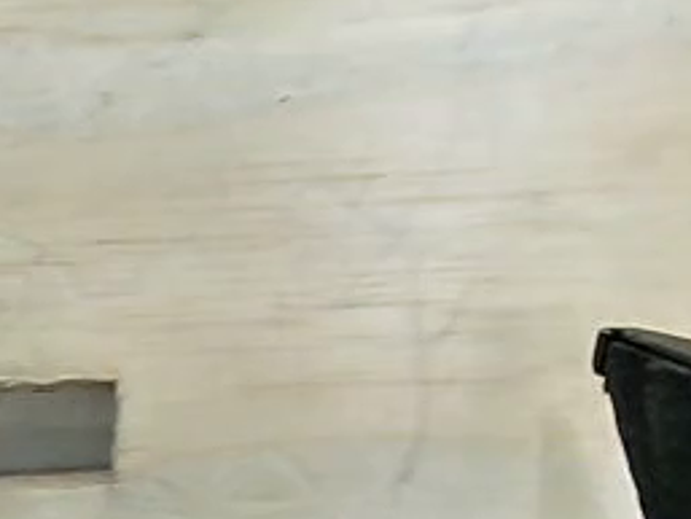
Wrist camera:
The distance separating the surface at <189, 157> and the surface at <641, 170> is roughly 73 millimeters.
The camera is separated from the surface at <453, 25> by 143 millimeters.
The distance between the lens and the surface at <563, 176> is 137 millimeters.
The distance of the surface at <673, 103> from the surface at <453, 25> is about 38 millimeters.
